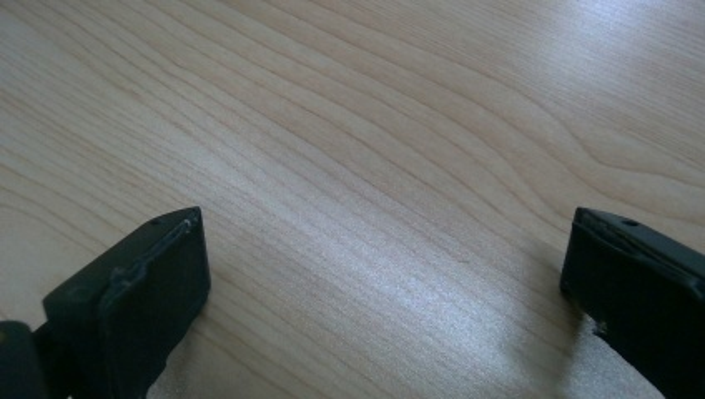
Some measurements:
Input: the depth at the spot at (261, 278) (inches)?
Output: Roughly 3.9in
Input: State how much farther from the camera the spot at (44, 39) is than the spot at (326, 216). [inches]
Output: Roughly 1.3in
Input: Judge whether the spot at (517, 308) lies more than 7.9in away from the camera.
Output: No
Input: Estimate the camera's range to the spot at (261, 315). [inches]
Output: Roughly 3.7in
